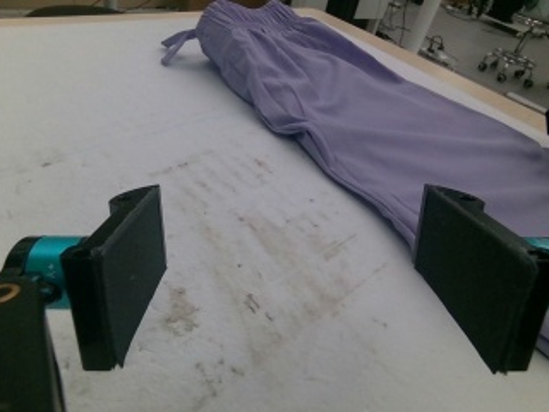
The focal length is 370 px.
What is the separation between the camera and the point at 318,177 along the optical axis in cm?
24.5

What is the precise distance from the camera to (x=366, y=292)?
0.599 ft

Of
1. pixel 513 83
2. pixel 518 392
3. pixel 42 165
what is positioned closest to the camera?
pixel 518 392

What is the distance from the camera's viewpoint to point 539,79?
9.488ft

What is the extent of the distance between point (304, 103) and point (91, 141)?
15.3 cm

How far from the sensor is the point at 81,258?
0.222 feet

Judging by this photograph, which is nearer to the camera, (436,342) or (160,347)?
(160,347)

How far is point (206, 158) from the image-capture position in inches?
9.26

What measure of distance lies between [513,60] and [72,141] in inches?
135.62

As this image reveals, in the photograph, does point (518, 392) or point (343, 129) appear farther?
point (343, 129)

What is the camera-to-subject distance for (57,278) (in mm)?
74

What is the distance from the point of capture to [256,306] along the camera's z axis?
16.3 centimetres

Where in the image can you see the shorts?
[373,121]

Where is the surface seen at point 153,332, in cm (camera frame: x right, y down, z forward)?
(-4.8, 5.0, 14.4)

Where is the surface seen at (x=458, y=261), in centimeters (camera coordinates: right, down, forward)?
(4.4, 1.3, 9.1)

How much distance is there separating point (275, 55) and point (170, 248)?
19.6cm

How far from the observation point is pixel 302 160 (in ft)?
0.840
